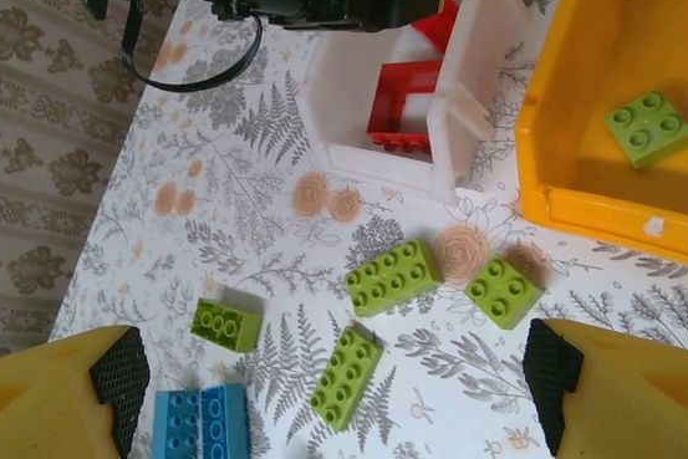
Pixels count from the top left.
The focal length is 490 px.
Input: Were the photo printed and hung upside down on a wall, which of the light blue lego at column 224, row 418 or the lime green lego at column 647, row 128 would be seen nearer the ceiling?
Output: the light blue lego
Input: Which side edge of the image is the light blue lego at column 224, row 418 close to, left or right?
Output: left
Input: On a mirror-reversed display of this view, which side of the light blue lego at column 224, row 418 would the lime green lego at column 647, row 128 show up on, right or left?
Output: left
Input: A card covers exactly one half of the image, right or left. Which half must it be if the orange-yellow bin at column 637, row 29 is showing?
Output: left
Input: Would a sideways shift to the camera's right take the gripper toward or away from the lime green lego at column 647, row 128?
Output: toward
